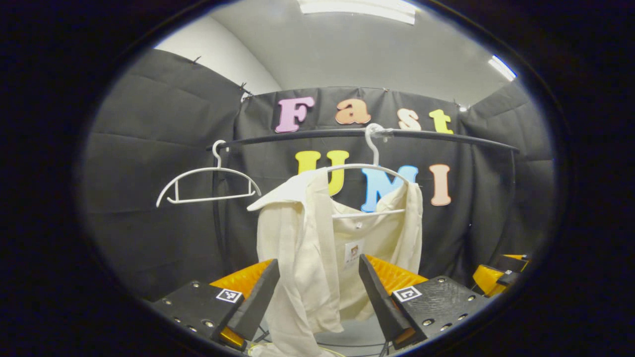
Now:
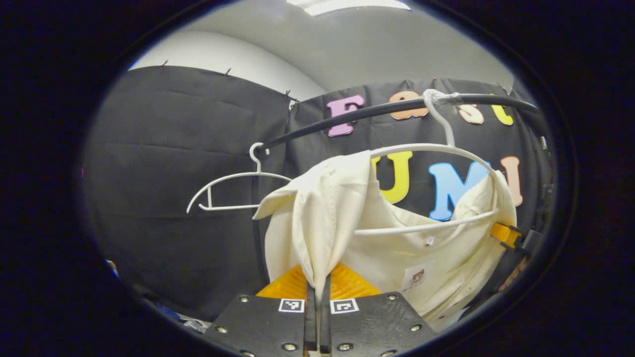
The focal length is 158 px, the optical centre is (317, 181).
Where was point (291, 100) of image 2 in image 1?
[245, 92]
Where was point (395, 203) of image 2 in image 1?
[333, 196]
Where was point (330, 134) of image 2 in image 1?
[277, 130]
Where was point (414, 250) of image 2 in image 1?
[349, 231]
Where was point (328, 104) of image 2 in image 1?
[280, 101]
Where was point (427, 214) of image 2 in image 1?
[359, 206]
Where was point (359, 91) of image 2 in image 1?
[312, 94]
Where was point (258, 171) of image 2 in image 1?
[218, 167]
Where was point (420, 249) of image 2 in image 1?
[353, 230]
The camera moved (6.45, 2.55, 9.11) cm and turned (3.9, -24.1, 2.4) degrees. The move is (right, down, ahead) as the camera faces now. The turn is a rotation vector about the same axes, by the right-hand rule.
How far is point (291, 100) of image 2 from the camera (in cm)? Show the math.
Match in image 1: (245, 92)
Lens distortion: too large to triangulate
Depth ≈ 127.5 cm
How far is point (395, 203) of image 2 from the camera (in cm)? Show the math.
Match in image 1: (333, 196)
Lens distortion: too large to triangulate
Depth ≈ 70.5 cm
